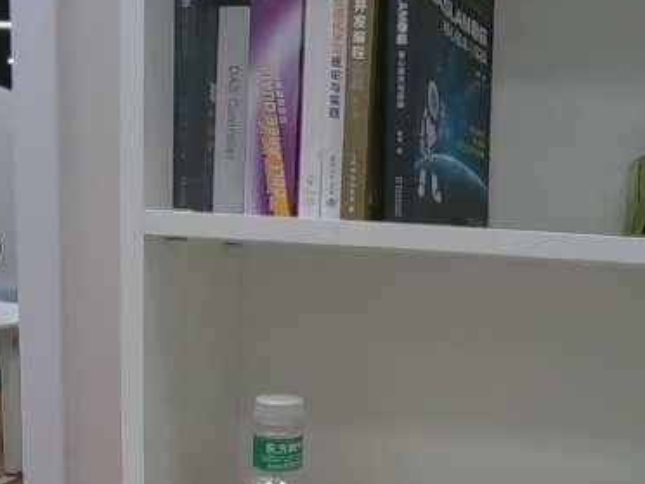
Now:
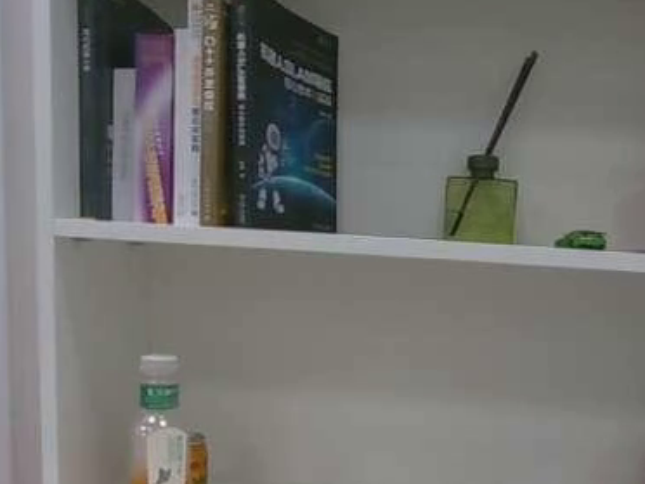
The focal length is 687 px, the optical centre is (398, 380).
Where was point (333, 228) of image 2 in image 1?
[486, 224]
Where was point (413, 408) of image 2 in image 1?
[576, 454]
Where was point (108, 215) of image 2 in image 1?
[208, 206]
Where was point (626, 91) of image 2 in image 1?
out of view
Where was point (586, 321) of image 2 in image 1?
out of view
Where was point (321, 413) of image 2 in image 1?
[457, 459]
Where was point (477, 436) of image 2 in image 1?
out of view
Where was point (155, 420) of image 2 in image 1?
out of view
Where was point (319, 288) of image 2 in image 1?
[459, 301]
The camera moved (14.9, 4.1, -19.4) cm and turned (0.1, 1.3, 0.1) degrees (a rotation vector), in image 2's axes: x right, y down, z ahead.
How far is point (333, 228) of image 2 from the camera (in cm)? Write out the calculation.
Match in image 1: (486, 224)
Lens distortion: small
With the camera's turn undone = (486, 224) rotated by (-0.1, -1.3, -0.1) degrees = (470, 226)
Parallax in x = 470 - 333 = 137 px
Pixels from centre = 470 - 398 = 72 px
Depth = (focal length × move right - pixels from centre × move ahead) / parallax = (687 × 14.9 - 72 × (-19.4)) / 137 = (10236.3 - (-1396.8)) / 137 = 11633.1 / 137 = 84.9 cm
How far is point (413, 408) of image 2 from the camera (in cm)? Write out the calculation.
Match in image 1: (576, 454)
Lens distortion: small
With the camera's turn undone = (576, 454) rotated by (-0.1, -1.3, -0.1) degrees = (560, 455)
Parallax in x = 560 - 413 = 147 px
Pixels from centre = 560 - 398 = 162 px
Depth = (focal length × move right - pixels from centre × move ahead) / parallax = (687 × 14.9 - 162 × (-19.4)) / 147 = (10236.3 - (-3142.8)) / 147 = 13379.1 / 147 = 91.0 cm
